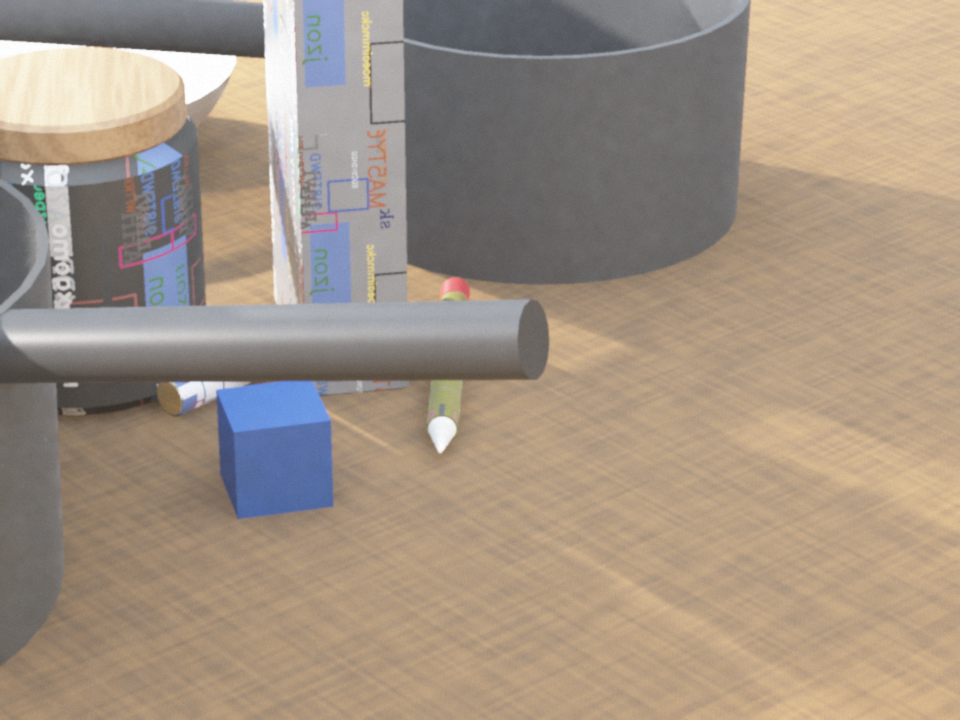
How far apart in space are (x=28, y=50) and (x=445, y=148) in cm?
27.5

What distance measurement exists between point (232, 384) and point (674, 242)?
204mm

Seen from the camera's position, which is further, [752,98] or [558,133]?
[752,98]

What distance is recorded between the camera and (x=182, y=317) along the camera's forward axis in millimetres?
811

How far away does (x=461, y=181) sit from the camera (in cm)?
111.8

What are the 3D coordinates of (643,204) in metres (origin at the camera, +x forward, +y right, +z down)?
(1.126, 0.064, -0.061)

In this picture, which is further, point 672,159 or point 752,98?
point 752,98

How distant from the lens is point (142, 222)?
3.290 ft

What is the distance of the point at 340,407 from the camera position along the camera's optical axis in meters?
1.04

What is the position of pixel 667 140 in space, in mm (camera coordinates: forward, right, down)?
(1120, 73, -85)

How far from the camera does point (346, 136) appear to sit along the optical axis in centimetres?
100.2

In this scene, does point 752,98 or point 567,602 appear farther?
point 752,98

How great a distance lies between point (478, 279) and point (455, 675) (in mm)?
290

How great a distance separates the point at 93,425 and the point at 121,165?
0.10 m

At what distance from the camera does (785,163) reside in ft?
4.08

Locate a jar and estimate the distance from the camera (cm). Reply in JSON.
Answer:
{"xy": [106, 187], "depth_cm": 99.0}

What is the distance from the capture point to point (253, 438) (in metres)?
0.95

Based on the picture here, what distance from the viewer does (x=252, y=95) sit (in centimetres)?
132.0
